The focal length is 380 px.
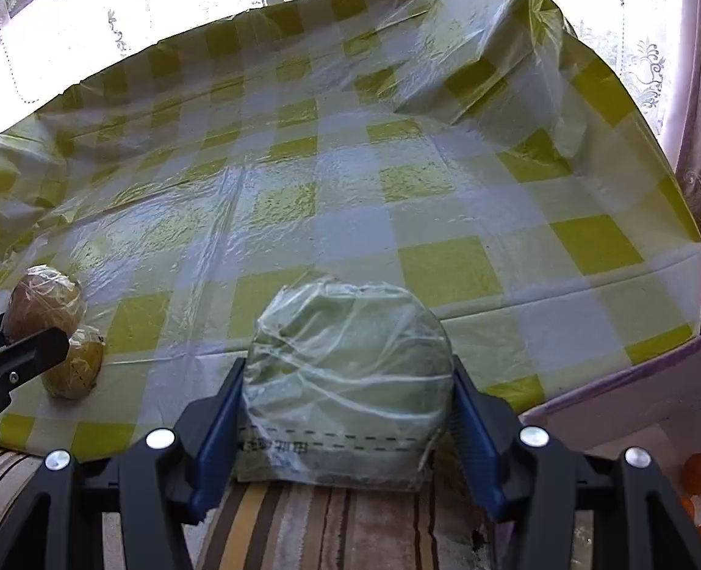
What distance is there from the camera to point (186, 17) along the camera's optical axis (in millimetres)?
538

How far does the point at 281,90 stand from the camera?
0.50 metres

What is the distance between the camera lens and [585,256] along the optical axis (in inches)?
8.38

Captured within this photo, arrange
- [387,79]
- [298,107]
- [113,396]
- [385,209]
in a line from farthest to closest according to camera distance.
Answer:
1. [298,107]
2. [387,79]
3. [385,209]
4. [113,396]

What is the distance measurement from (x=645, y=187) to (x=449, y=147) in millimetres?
188

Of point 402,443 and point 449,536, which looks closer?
point 402,443

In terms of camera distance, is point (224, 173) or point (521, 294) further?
point (224, 173)

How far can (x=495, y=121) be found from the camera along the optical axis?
1.066 ft

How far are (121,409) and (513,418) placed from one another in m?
0.22

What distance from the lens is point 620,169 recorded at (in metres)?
0.23

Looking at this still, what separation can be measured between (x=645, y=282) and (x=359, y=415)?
0.699ft

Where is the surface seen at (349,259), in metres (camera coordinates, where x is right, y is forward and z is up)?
(-0.001, 0.251, 0.017)

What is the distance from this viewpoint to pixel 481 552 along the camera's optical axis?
0.15 meters

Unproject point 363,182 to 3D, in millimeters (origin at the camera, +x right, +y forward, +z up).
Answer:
(12, 317, 89)

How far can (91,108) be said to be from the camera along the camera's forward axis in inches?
20.86

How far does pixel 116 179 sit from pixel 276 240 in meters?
0.38

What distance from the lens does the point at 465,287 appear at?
0.22 metres

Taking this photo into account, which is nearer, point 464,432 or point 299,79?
point 464,432

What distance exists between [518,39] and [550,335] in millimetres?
289

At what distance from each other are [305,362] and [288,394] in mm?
10

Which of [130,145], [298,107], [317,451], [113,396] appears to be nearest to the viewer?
[317,451]

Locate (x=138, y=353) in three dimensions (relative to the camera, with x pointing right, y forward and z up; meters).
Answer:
(-0.144, 0.225, -0.048)

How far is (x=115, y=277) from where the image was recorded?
29.1 cm
